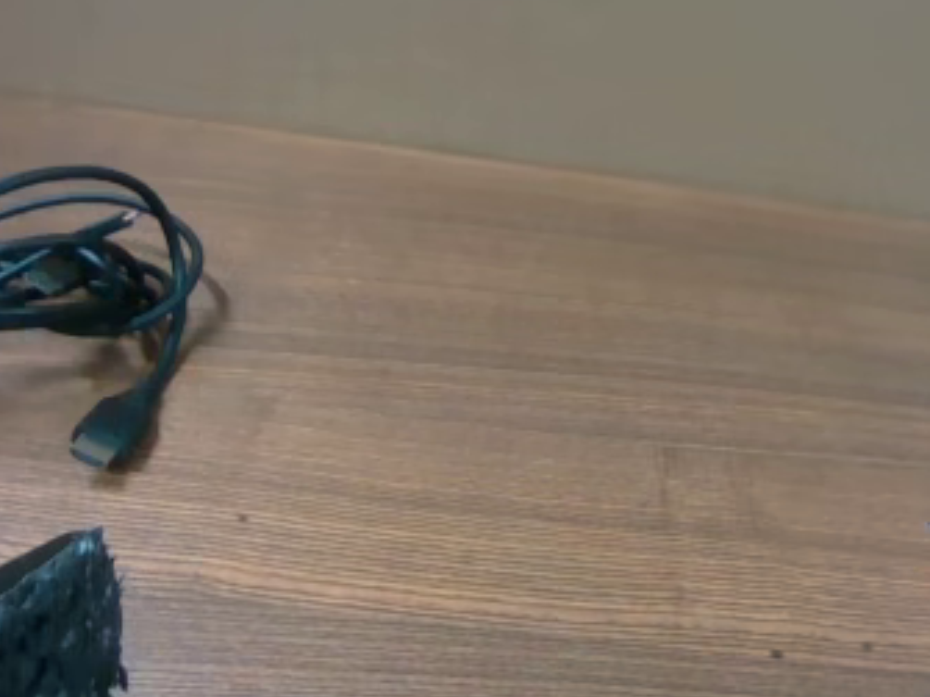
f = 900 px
The plug seen at x=109, y=431 lies ahead of the gripper tips, along the gripper axis, by 195 mm.
For the fingers to line up with the plug seen at x=109, y=431, the hand should shift 163 mm to the left.
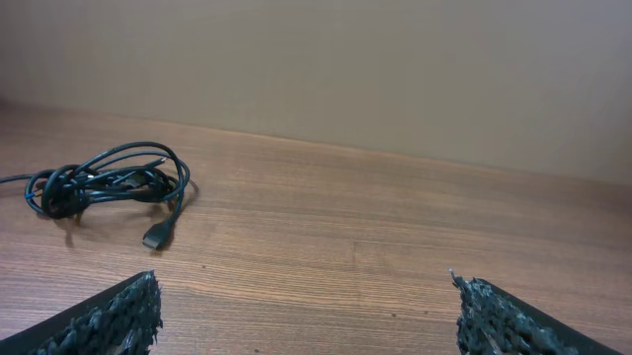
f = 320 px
The plug lies ahead of the gripper tips, along the gripper axis, by 202 mm.
For the fingers to line up with the plug, the hand should shift 163 mm to the left.
